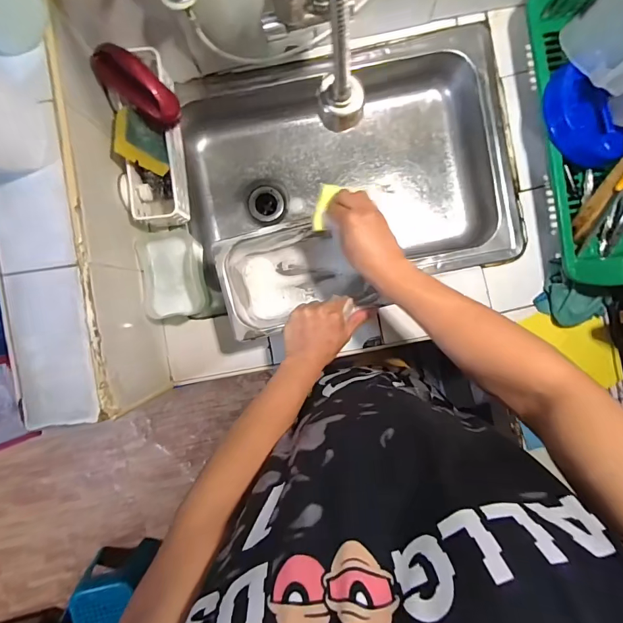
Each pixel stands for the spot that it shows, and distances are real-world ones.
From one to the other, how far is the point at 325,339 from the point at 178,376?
0.30 m

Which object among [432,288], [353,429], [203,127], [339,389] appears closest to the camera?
[353,429]

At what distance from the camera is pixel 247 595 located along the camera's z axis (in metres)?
0.23

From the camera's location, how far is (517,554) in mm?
214

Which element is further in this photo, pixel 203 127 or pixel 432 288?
pixel 203 127

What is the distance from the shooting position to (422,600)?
0.714 feet

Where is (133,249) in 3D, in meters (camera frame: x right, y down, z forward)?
(-0.281, -0.097, 0.594)

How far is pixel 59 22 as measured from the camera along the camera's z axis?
0.47 meters

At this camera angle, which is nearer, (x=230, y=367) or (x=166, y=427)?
(x=230, y=367)

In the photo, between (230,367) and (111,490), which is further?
(111,490)

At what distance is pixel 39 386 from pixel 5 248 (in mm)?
178

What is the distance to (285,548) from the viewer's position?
0.847ft

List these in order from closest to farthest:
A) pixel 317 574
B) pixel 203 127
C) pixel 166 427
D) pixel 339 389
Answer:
pixel 317 574 → pixel 339 389 → pixel 203 127 → pixel 166 427

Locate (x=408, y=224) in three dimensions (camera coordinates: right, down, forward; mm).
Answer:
(197, -177, 764)

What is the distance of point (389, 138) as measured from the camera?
29.23 inches

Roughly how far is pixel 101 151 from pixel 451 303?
0.52 meters

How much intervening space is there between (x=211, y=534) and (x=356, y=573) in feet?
0.55

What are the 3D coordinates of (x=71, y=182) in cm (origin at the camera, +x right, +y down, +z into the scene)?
(-29.7, -16.0, 46.7)

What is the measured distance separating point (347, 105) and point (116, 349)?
45.2 cm

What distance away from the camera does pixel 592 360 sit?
0.66m

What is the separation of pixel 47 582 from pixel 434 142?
7.451 ft

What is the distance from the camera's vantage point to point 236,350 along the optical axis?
68.4 cm

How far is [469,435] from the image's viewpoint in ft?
1.36
